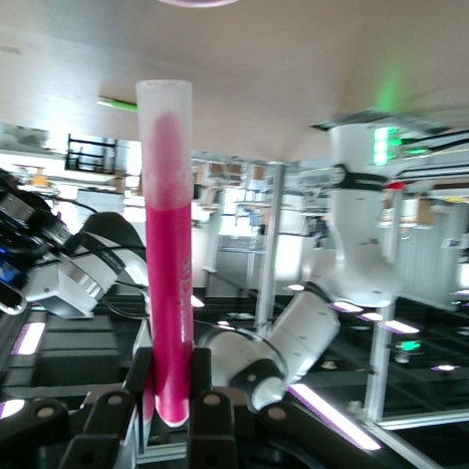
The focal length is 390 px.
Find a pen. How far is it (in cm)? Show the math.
Location: (170, 239)
Opposite edges: (146, 253), (191, 252)
Size in the image = sqrt((191 - 146)**2 + (253 - 252)**2) = 45 px
Real size ~ 1.5 cm
Depth = focal length * real size / size in the image = 390 * 1.5 / 45 = 13.0 cm
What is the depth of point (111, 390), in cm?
12.1
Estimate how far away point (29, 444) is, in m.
0.099
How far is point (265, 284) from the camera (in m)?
1.595
